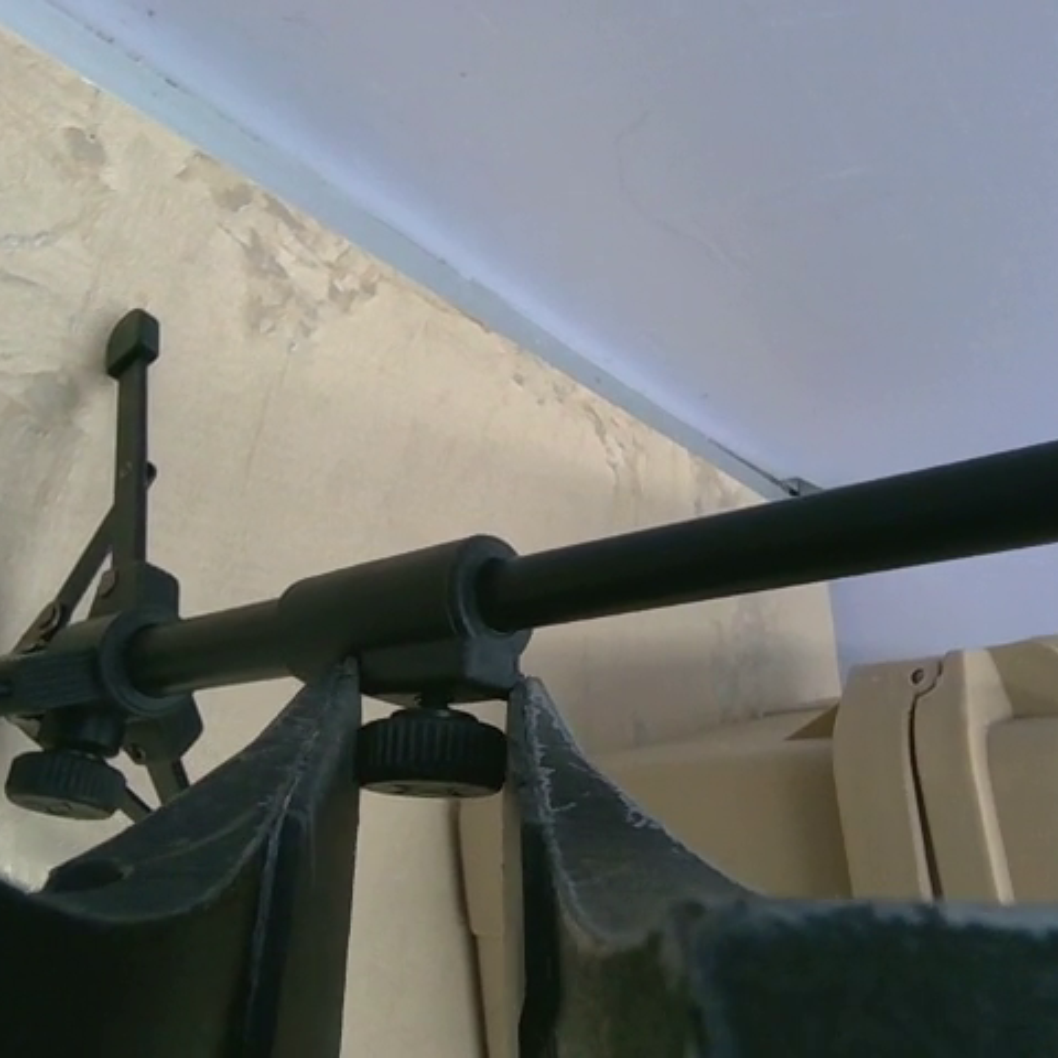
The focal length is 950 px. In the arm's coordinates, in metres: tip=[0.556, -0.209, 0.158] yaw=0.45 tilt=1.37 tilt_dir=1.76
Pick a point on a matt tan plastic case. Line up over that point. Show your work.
Matt tan plastic case: at (1037, 772)
Going straight down, the gripper lands at: (435, 692)
Error right in the picture ≈ 0.156 m
Error up in the picture ≈ 0.001 m
Picture right, in the arm's axes = (cos(yaw), sin(yaw)) = (cos(0.45), sin(0.45)) = (0.900, 0.435)
Picture up, in the arm's axes = (-sin(yaw), cos(yaw)) = (-0.435, 0.900)
Move = error right * picture right + error up * picture up = 0.156 * (0.900, 0.435) + 0.001 * (-0.435, 0.900) = (0.140, 0.069) m
Target = tip + move = (0.556, -0.209) + (0.140, 0.069) = (0.696, -0.140) m
Distance to move = sqrt(0.140^2 + 0.069^2) = 0.156 m
Lined up before moving (within 0.02 m)? 0.156 >= 0.02, so no
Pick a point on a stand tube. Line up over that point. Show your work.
Stand tube: at (948, 497)
Going straight down, the gripper lands at: (435, 692)
Error right in the picture ≈ -0.005 m (measured in the arm's xy plane; from this camera angle, the point appears right of the landing spot)
Error up in the picture ≈ 0.009 m
Picture right, in the arm's axes = (cos(yaw), sin(yaw)) = (cos(0.45), sin(0.45)) = (0.900, 0.435)
Picture up, in the arm's axes = (-sin(yaw), cos(yaw)) = (-0.435, 0.900)
Move = error right * picture right + error up * picture up = -0.005 * (0.900, 0.435) + 0.009 * (-0.435, 0.900) = (-0.008, 0.006) m
Target = tip + move = (0.556, -0.209) + (-0.008, 0.006) = (0.548, -0.203) m
Distance to move = sqrt((-0.008)^2 + 0.006^2) = 0.010 m
Lined up before moving (within 0.02 m)? 0.010 < 0.02, so yes
